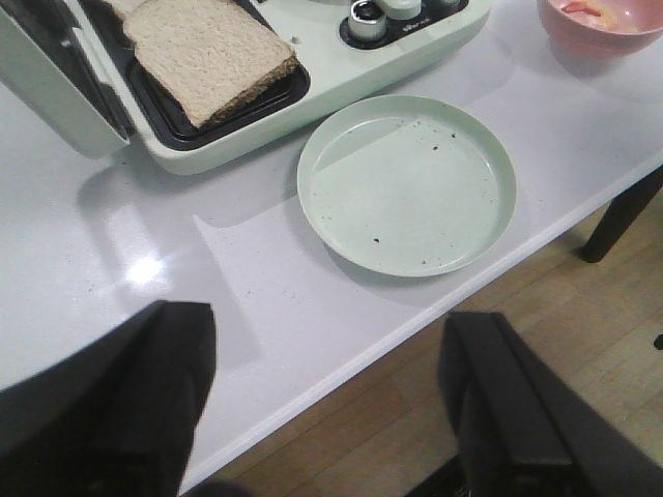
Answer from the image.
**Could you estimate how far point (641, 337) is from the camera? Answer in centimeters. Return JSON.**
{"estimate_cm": 119.2}

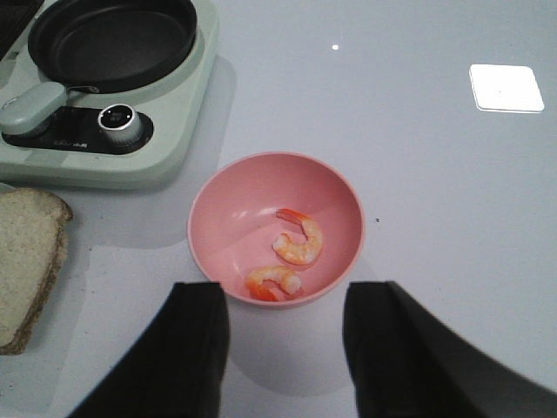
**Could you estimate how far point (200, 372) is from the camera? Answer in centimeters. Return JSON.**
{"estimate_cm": 7.8}

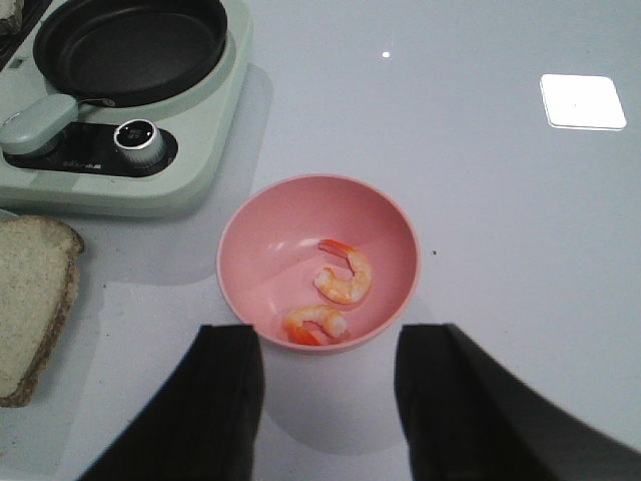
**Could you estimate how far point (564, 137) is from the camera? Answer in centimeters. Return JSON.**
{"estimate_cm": 45.2}

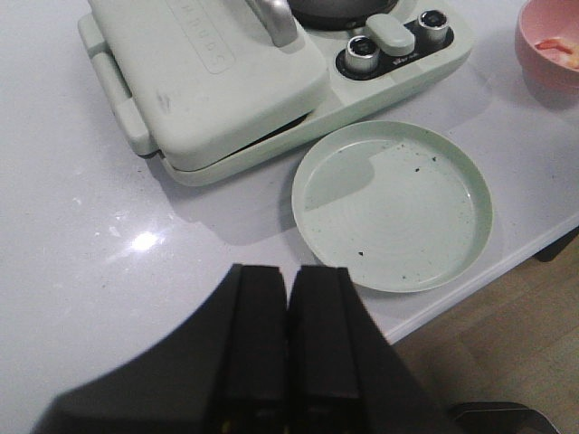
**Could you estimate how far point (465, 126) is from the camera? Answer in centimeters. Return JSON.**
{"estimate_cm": 48.6}

